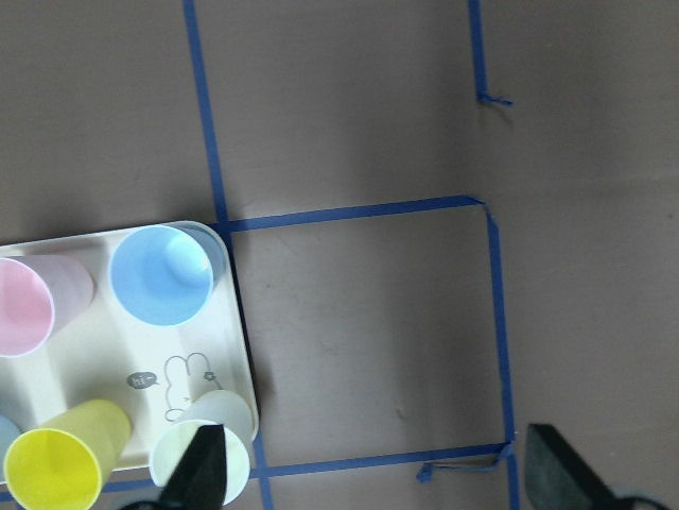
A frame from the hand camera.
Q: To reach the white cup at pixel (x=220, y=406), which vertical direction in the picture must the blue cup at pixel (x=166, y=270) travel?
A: down
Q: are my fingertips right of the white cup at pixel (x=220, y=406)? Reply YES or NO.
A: YES
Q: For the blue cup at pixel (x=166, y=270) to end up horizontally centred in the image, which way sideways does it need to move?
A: right
